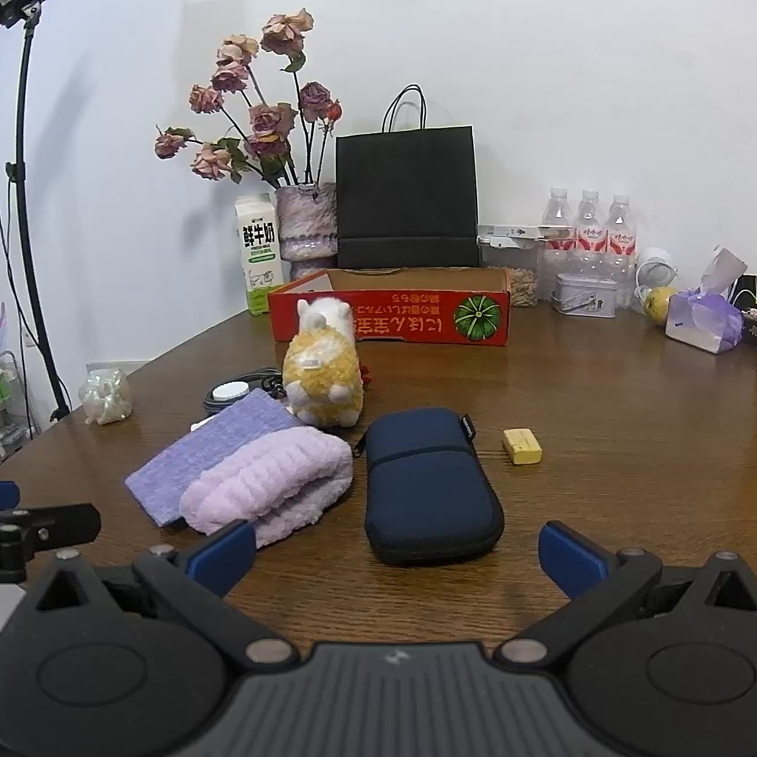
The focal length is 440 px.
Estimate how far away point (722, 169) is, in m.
0.582
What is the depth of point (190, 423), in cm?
38.2
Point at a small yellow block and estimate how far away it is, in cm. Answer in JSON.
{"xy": [523, 447], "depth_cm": 29.8}
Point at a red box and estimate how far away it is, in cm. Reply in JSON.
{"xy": [392, 315], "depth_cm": 54.5}
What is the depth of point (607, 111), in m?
0.603
